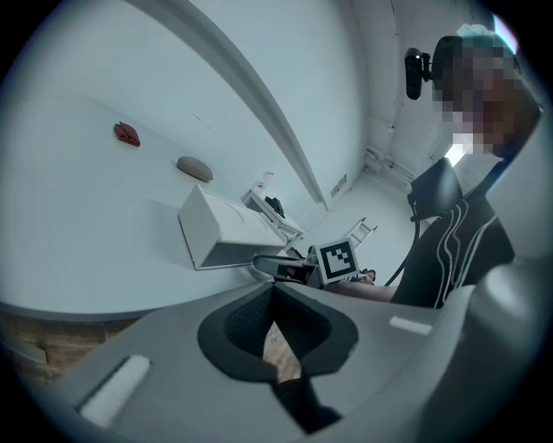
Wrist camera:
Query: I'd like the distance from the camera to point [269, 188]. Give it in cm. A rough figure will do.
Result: Roughly 169 centimeters from the viewpoint.
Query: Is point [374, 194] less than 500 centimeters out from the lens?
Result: Yes.
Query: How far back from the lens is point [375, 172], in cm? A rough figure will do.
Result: Estimated at 287 centimeters.
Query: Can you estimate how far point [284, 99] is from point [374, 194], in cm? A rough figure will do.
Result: Roughly 335 centimeters in a straight line.
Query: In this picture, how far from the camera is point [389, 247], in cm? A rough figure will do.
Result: The depth is 256 centimeters.
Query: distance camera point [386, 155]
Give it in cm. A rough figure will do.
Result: It's roughly 207 centimeters from the lens.
